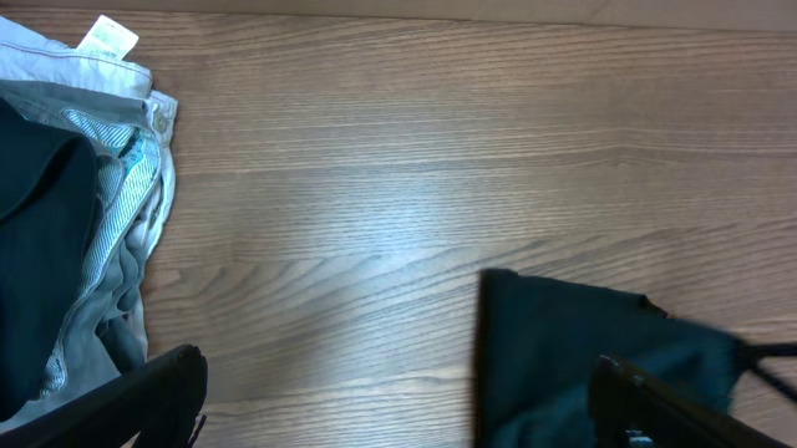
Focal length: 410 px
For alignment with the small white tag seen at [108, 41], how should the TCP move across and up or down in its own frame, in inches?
10.8 inches left, then 2.4 inches up
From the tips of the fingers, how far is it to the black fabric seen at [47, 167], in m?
0.276 metres
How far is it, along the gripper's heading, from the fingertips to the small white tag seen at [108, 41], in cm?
34.3 centimetres
